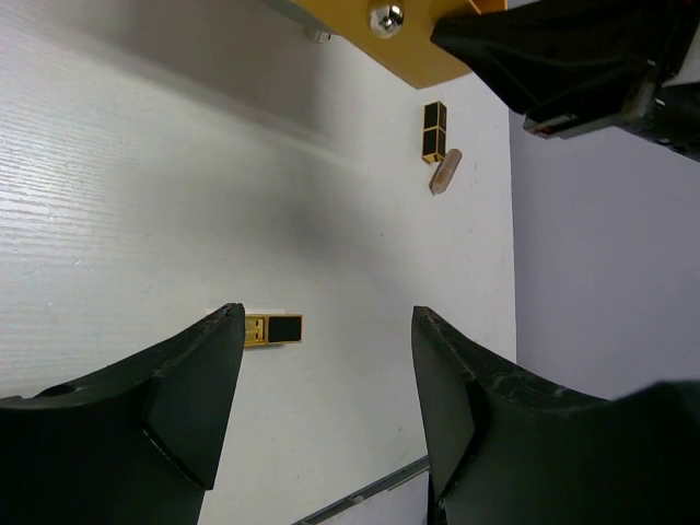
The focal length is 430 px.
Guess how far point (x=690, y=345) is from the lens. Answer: 66.4 centimeters
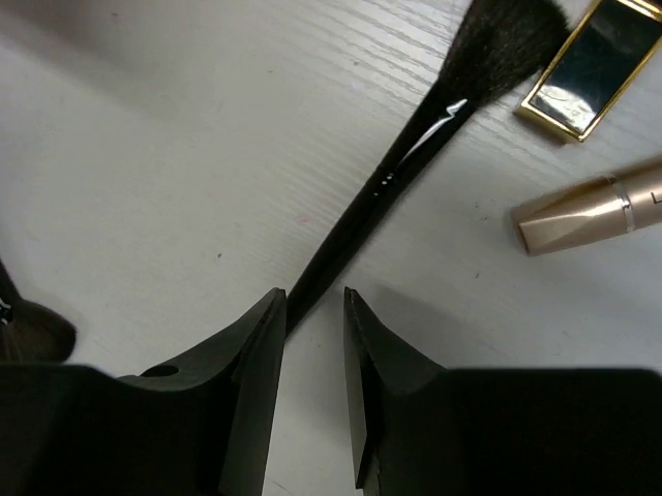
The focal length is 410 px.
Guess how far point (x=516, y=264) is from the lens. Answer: 16.0 centimeters
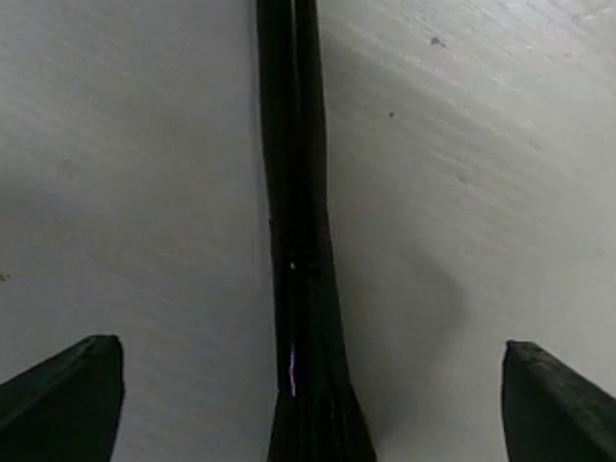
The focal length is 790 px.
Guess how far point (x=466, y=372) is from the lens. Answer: 17.5 centimeters
